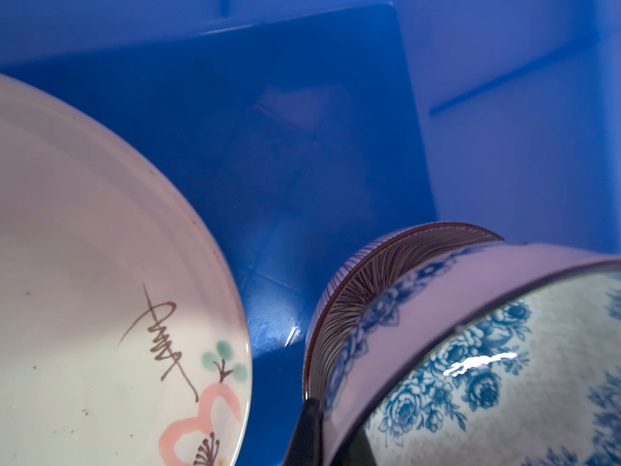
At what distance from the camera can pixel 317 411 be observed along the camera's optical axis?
0.08m

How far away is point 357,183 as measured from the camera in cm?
17.0

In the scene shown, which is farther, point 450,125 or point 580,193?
point 450,125

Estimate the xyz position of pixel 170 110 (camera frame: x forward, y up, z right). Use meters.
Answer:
(0.147, 0.053, -0.065)

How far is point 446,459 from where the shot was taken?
125 mm

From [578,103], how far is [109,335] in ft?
0.62

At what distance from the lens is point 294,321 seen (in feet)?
0.55

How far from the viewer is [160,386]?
129 millimetres

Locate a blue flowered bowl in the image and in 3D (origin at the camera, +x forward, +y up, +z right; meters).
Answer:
(518,379), at (0.120, -0.058, 0.088)

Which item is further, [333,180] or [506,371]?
[333,180]

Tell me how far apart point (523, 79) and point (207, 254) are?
135 millimetres

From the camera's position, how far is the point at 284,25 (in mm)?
155

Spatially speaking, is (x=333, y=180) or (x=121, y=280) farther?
(x=333, y=180)

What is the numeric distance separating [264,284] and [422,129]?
12.2 cm

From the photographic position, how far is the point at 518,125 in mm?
117

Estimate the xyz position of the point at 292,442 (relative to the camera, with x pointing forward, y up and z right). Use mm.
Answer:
(73, -48, -4)

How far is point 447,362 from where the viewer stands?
0.418 feet

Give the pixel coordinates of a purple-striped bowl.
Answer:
[359,295]

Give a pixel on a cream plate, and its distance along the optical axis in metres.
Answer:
(51, 286), 0.118 metres

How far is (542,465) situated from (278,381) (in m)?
0.12
